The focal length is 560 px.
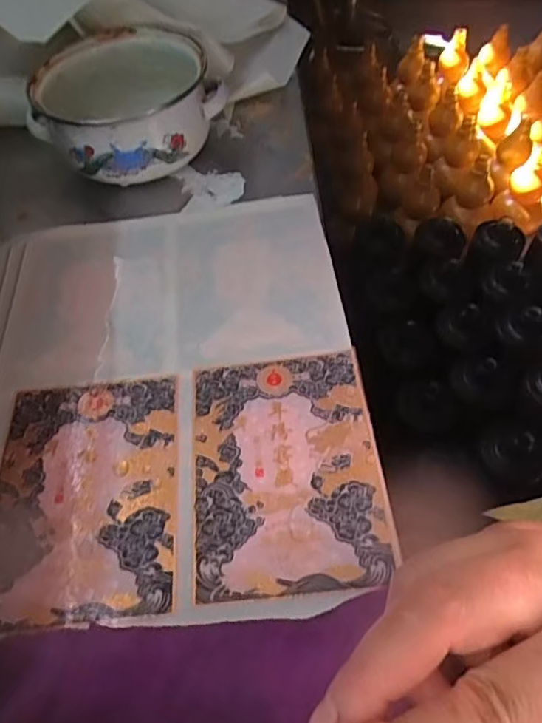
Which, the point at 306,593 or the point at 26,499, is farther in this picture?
the point at 26,499

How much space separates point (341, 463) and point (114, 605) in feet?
0.42

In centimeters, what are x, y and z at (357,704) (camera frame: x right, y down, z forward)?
(2.5, 9.7, 15.8)

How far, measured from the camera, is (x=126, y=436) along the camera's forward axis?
0.31 m

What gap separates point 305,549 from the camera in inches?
10.52

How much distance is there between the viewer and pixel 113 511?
0.28 metres

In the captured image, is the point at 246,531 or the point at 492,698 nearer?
the point at 492,698

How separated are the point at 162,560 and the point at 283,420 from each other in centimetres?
9.6

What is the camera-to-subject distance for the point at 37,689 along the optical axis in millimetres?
200

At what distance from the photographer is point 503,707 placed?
5.82 inches

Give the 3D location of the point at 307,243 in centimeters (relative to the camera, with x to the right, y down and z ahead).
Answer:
(2.6, -8.3, 39.2)

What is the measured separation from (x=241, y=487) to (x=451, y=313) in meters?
0.56

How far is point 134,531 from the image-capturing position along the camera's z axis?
0.28 m

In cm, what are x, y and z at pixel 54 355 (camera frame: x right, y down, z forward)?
(-13.6, -0.4, 34.9)

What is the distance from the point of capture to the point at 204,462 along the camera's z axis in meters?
0.30

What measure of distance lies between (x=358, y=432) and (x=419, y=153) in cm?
93.8

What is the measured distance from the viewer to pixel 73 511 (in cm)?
28.6

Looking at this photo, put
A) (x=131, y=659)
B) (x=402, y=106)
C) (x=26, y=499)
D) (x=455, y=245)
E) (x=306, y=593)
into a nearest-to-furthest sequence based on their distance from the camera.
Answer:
(x=131, y=659) → (x=306, y=593) → (x=26, y=499) → (x=455, y=245) → (x=402, y=106)

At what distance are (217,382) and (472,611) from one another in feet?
0.66

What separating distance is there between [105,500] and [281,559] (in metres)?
0.10

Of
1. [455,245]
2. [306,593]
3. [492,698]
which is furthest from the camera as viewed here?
[455,245]

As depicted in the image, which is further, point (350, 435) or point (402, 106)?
point (402, 106)

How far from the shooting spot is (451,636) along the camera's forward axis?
0.522ft
